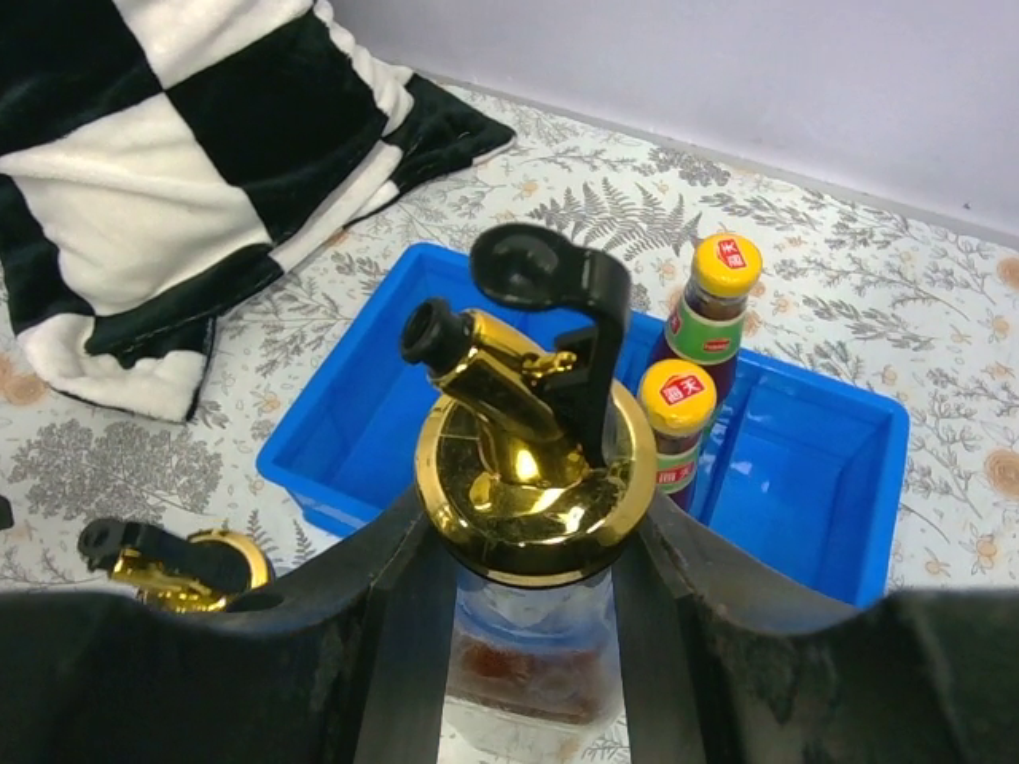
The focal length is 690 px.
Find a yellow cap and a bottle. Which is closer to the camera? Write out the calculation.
Yellow cap: pixel (679, 398), depth ≈ 29.1 cm
Bottle: pixel (702, 330), depth ≈ 35.7 cm
Depths: 29.1 < 35.7
Answer: yellow cap
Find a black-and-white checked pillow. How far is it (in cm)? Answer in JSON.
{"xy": [172, 136], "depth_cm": 48.5}
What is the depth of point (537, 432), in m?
0.10
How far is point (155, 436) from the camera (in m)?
0.50
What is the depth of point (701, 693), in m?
0.06
